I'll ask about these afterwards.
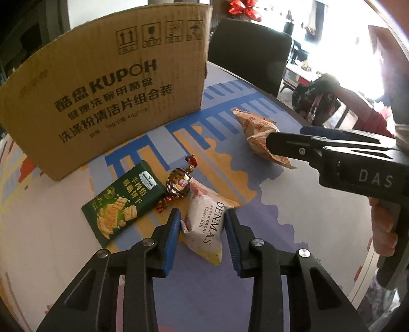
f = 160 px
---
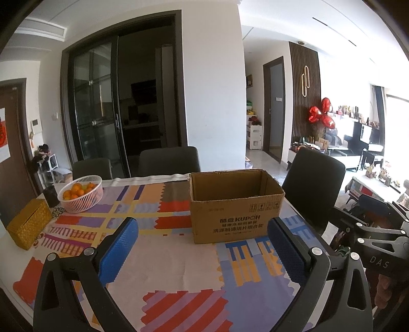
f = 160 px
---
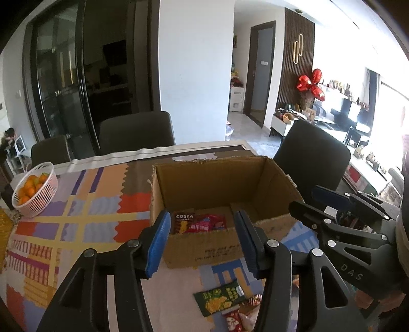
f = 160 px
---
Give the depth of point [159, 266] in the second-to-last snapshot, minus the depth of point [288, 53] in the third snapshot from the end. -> -2.2 inches
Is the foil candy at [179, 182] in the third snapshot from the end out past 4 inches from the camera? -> Yes
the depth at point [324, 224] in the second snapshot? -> 24.4 inches
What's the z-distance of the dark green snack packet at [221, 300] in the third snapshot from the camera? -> 8.3 inches
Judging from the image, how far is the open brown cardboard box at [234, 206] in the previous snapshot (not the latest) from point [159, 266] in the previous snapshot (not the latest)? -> 9.4 inches
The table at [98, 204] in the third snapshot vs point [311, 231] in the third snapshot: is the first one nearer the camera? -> No
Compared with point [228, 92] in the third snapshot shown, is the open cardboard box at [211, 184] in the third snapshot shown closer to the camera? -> Yes
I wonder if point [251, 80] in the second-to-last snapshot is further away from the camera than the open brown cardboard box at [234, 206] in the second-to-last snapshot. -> Yes
